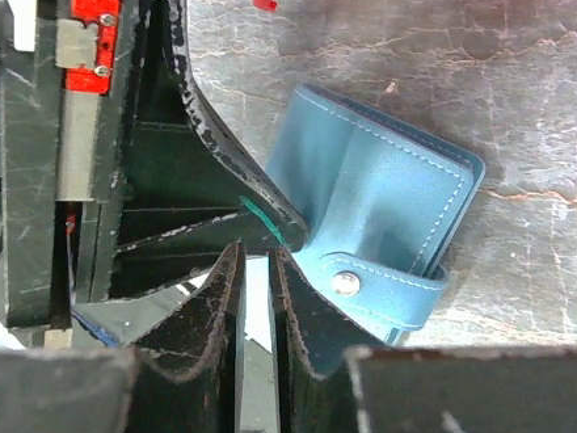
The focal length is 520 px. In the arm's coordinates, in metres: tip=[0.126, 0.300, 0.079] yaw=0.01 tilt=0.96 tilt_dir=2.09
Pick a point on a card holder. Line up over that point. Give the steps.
Card holder: pixel (383, 190)
Spot straight below the gripper: (333, 232)
Gap right in the image ~ 0.020 m
Gap up in the image ~ 0.017 m
Image right, in the arm's axes = (cos(yaw), sin(yaw)) = (cos(0.01), sin(0.01)) = (1.000, 0.010)
Image up, in the arm's axes = (-sin(yaw), cos(yaw)) = (-0.010, 1.000)
Move = gap right * image right + gap up * image up = 0.020 * (1.000, 0.010) + 0.017 * (-0.010, 1.000) = (0.020, 0.017) m
Goal = tip + move = (0.126, 0.300) + (0.020, 0.017) = (0.146, 0.317) m
Distance to move = sqrt(0.020**2 + 0.017**2) = 0.026 m
Lined up before the move (within 0.02 m)? 0.026 >= 0.02, so no
